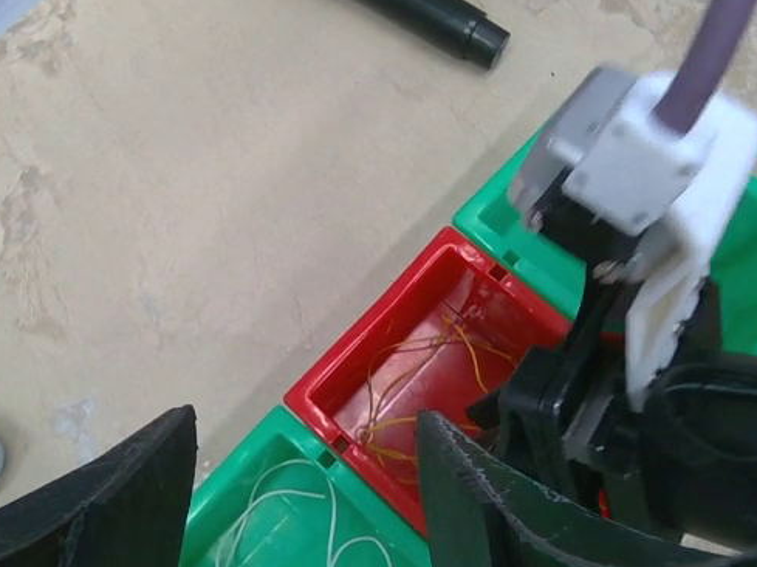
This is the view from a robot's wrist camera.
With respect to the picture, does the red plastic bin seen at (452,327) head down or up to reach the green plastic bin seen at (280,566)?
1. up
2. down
2. down

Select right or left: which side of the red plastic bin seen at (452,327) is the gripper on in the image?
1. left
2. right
1. left

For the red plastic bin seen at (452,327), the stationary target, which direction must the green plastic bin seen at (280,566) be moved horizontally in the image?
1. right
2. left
1. right

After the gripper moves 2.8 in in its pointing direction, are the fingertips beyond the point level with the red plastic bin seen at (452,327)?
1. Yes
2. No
2. No

